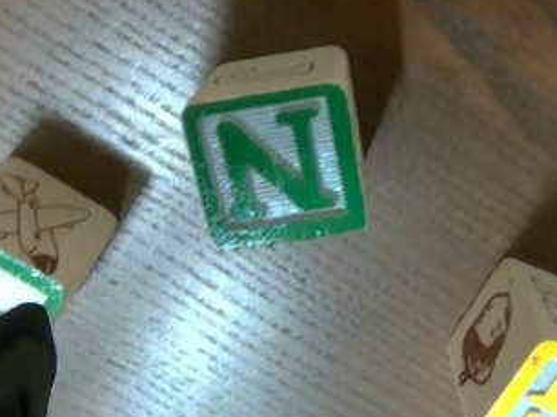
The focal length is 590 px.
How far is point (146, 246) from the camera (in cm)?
14.7
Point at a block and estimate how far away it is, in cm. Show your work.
Pixel: (270, 117)
Edge pixels: (193, 162), (357, 136)
Apparent span = √((357 − 193)² + (162 − 136)²) = 166 px
Physical span ≈ 2.9 cm
Depth = focal length × physical span / apparent span = 590 × 2.9 / 166 = 10.3 cm
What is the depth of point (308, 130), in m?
0.103
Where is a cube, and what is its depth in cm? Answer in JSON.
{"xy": [10, 244], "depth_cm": 11.7}
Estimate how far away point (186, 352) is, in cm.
15.8
